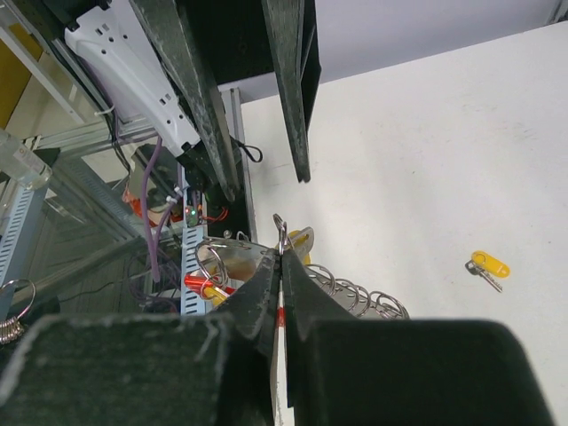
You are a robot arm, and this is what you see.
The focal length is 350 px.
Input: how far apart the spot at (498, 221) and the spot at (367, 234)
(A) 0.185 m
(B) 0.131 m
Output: (A)
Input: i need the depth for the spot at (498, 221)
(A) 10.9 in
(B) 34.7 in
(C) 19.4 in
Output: (C)
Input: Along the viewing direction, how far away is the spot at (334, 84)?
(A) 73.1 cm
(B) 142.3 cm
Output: (A)
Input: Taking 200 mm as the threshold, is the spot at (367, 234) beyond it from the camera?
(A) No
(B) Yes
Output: (B)
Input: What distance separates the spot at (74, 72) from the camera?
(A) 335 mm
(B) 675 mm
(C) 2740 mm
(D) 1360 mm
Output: (B)
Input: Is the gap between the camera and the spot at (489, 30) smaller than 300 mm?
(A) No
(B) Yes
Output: (A)
